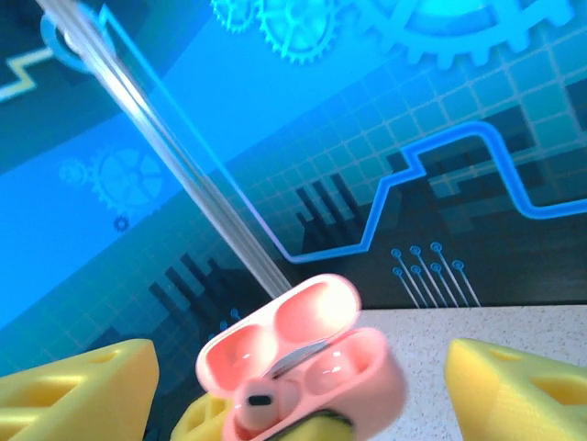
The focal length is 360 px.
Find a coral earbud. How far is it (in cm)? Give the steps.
Position in the image: (266, 400)
Edges: (236, 419), (292, 382)
Apparent size = √((292 - 236)² + (419 - 382)²) = 67 px
Actual size ≈ 2.3 cm
Depth = focal length × actual size / apparent size = 360 × 2.3 / 67 = 12.4 cm
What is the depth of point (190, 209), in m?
0.774
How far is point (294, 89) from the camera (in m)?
0.531
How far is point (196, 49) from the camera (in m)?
0.583
